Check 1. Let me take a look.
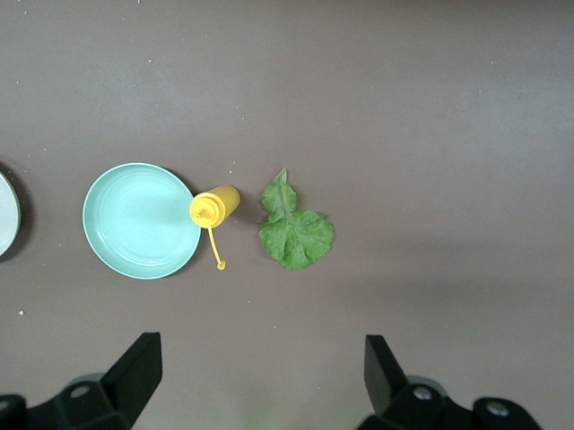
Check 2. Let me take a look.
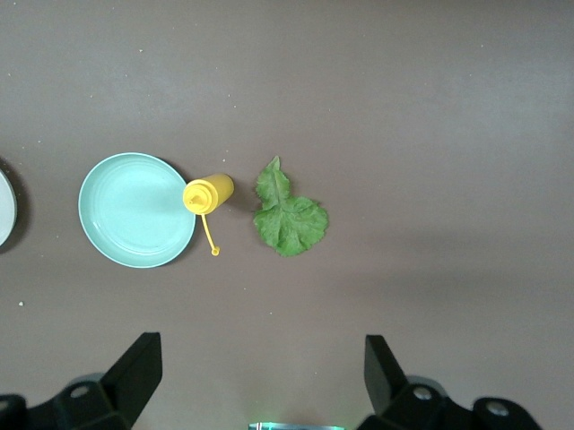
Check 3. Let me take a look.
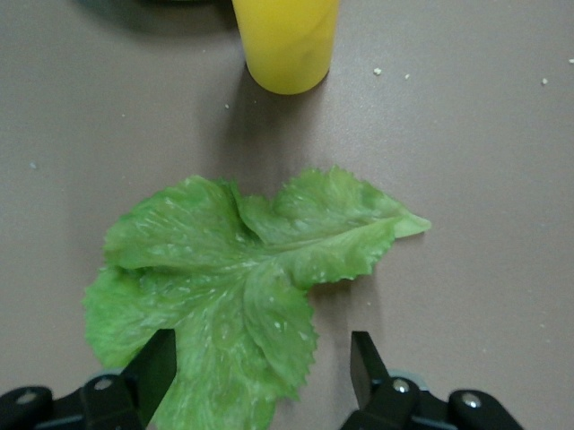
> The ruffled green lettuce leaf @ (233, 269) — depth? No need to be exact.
16 centimeters
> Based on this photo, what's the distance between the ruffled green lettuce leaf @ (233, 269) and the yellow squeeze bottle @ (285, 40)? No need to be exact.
10 centimeters
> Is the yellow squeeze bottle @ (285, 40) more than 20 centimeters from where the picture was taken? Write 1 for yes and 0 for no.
0
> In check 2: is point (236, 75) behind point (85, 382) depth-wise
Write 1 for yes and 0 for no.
1
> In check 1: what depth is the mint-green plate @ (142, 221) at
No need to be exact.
59 centimeters
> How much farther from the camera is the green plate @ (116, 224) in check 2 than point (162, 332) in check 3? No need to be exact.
46 centimeters
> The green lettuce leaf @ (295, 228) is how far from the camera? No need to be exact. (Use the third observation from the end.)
59 centimeters
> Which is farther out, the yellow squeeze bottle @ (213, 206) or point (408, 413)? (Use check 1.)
The yellow squeeze bottle @ (213, 206)
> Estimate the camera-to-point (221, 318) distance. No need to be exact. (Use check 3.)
16 centimeters
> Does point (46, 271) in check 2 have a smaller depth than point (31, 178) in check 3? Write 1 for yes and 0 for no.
0
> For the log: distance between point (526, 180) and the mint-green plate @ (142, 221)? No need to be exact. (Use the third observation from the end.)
66 centimeters
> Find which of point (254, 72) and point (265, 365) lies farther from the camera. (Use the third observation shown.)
Point (254, 72)
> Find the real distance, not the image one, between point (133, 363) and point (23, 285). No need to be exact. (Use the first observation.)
67 centimeters
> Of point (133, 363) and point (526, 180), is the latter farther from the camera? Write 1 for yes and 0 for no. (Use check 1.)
1
